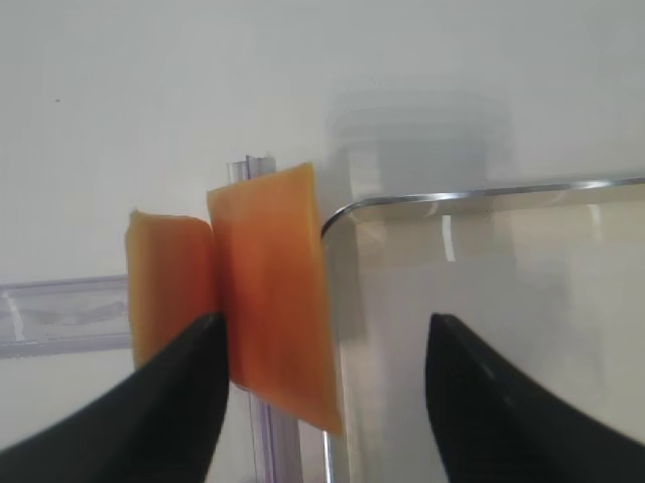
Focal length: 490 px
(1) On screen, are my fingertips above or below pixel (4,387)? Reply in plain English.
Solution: The fingertips appear above pixel (4,387) in the image.
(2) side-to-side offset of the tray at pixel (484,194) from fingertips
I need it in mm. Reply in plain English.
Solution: Estimate: 72 millimetres to the right.
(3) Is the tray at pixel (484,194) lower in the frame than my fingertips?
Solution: No.
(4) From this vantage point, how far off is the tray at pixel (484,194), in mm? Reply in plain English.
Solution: 221 millimetres or so.
